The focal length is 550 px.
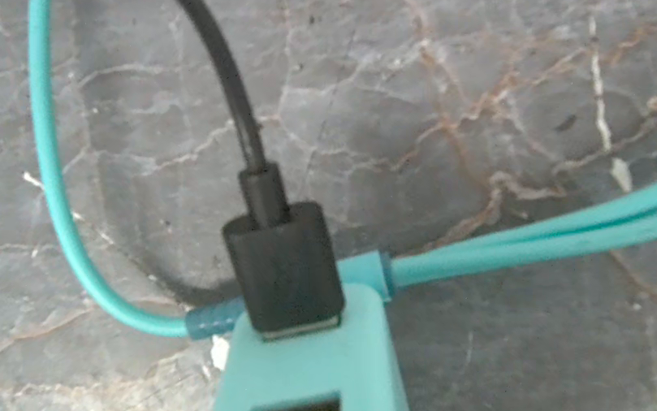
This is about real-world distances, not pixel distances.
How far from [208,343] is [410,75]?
0.217 ft

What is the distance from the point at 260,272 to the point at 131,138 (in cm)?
5.1

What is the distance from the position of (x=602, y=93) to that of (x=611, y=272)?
0.106ft

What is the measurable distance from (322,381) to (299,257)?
17mm

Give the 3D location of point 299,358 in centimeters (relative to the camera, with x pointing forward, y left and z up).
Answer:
(7.7, 0.4, -2.0)

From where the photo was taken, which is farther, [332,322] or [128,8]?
[128,8]

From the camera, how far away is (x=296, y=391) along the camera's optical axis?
2.81 inches

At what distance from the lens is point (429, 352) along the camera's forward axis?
10.9cm

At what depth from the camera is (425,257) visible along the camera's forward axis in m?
0.100

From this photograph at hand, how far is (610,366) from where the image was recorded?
0.105m

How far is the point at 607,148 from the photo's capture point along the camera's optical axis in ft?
0.342

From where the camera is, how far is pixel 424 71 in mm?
107

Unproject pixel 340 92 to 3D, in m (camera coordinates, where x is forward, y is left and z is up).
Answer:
(0.109, -0.002, 0.021)

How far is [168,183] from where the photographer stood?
0.114m

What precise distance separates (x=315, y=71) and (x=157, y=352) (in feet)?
0.211

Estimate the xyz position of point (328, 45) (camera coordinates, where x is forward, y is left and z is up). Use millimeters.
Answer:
(109, 0, 30)

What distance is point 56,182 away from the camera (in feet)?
0.362

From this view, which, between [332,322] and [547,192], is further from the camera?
[547,192]

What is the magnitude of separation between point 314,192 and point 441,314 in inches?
1.36

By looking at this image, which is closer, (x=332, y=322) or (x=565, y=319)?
(x=332, y=322)

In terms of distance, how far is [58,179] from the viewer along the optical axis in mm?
111
